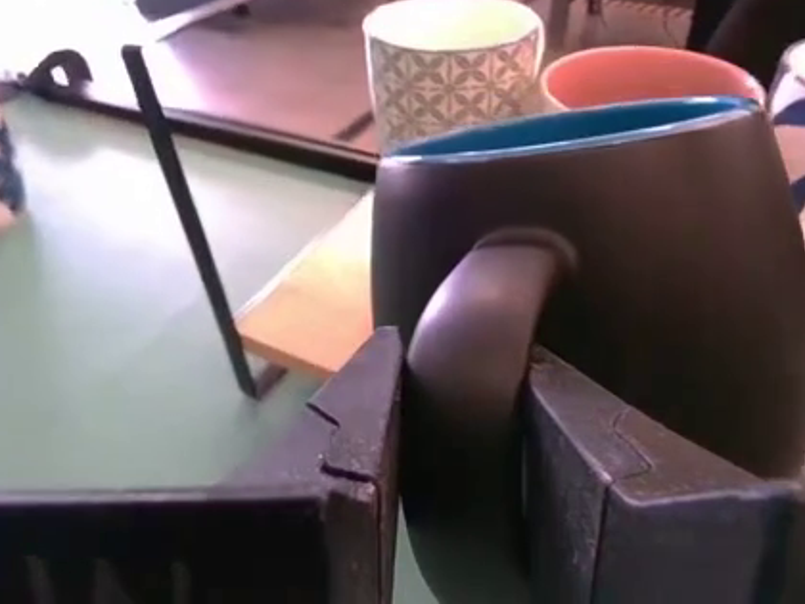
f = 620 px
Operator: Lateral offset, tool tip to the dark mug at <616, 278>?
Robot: For the dark mug at <616, 278>: 2.5cm right.
